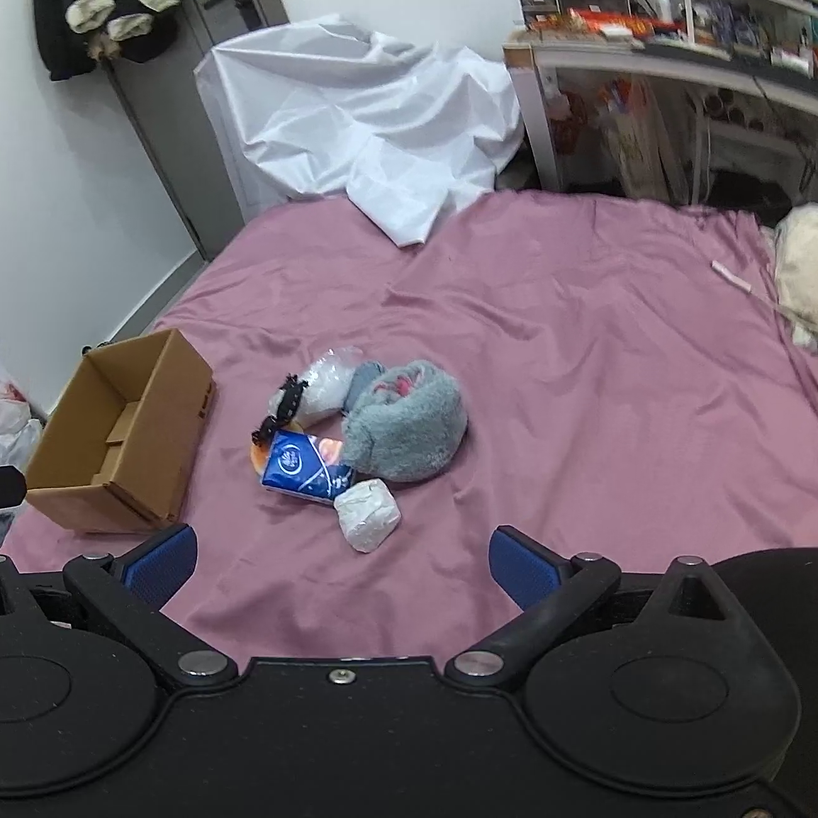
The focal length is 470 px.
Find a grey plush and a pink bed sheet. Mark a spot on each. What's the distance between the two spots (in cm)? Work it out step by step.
Grey plush: pixel (397, 438), depth ≈ 32.8 cm
Pink bed sheet: pixel (649, 416), depth ≈ 32.6 cm
Offset across the image ≈ 21.3 cm
Depth offset = 32.8 - 32.6 = 0.2 cm
Straight-line distance = √(offset across the image² + depth offset²) = √(21.3² + 0.2²) = 21.3 cm
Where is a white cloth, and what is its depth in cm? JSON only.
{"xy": [323, 106], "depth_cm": 78.9}
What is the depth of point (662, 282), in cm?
41.6
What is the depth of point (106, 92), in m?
1.22
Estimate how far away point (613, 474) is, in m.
0.31
